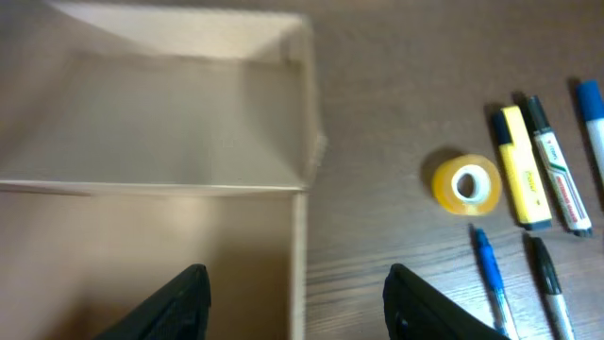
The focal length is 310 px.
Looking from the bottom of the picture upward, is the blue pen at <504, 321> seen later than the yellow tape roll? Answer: no
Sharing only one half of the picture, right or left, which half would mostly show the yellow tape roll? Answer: right
